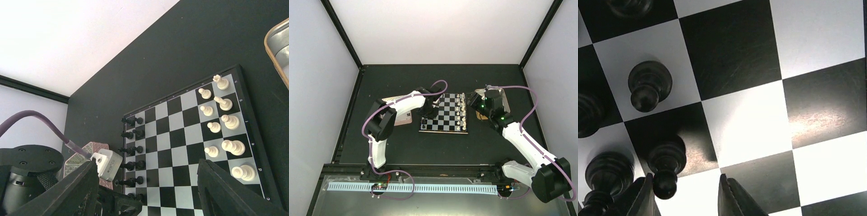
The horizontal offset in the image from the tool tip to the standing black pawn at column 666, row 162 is 8 millimeters left.
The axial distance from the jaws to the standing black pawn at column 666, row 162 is 7 millimeters.
